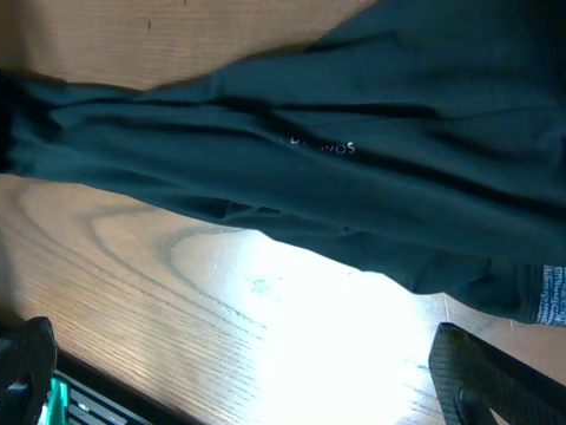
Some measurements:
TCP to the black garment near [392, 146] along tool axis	15.0 cm.
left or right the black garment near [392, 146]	Right.
